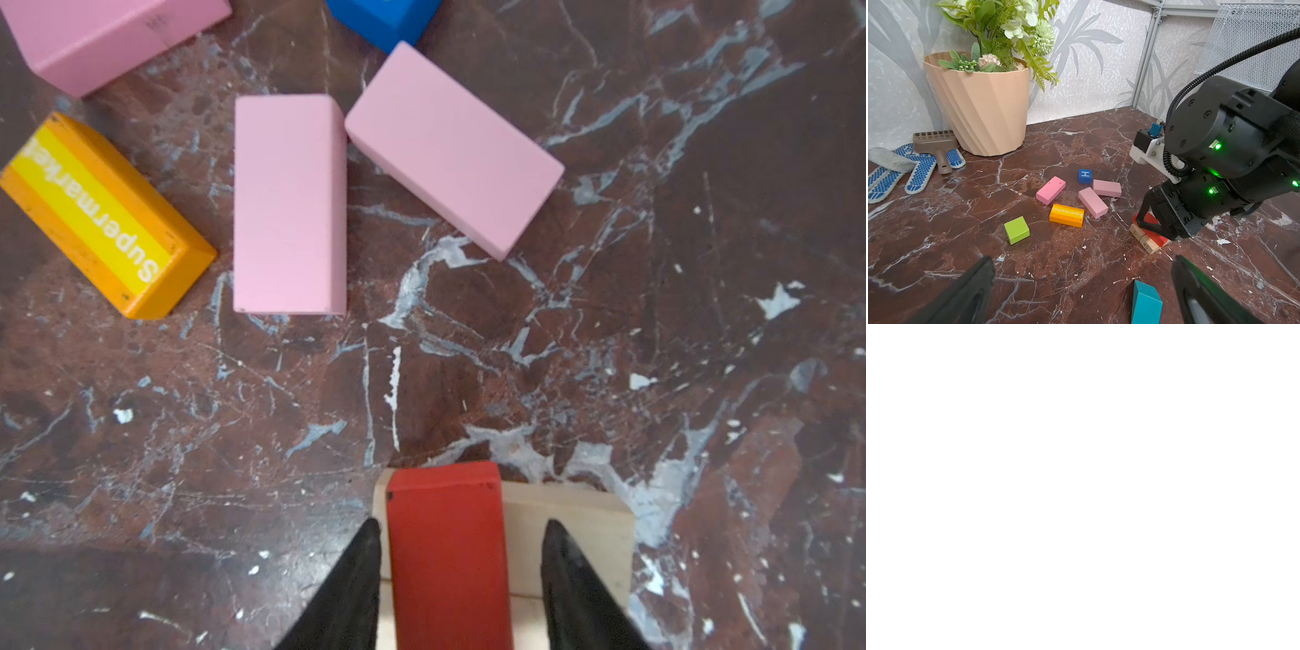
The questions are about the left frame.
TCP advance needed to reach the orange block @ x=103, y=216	5.2 cm
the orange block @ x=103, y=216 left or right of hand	left
